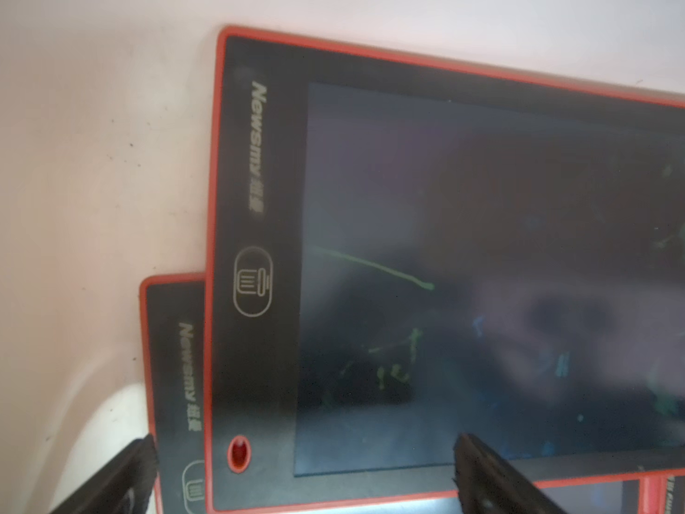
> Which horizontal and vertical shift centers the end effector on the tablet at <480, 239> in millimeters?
66 right, 46 up
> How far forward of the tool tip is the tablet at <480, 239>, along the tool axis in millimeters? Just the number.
49
